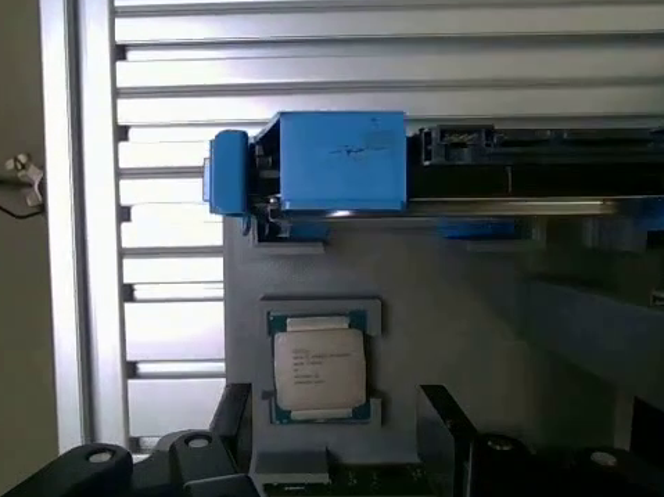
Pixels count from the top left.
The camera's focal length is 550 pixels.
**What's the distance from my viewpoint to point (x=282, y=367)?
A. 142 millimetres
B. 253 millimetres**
B

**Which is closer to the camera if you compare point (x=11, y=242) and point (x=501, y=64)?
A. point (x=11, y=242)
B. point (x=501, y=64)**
B

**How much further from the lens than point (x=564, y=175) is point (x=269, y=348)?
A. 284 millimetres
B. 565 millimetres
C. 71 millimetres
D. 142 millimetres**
D

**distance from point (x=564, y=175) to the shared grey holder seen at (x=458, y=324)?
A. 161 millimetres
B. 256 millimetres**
A

